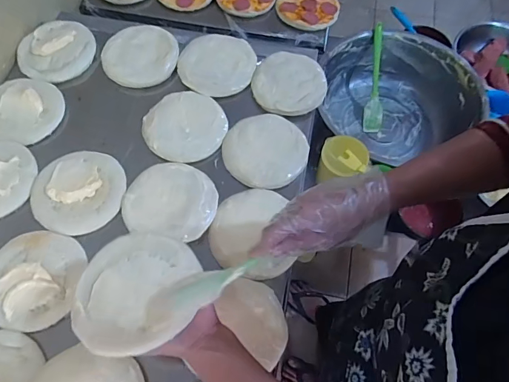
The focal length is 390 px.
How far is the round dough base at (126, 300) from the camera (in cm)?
44.8
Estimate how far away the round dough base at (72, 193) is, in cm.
63.5
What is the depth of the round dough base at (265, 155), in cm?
68.3
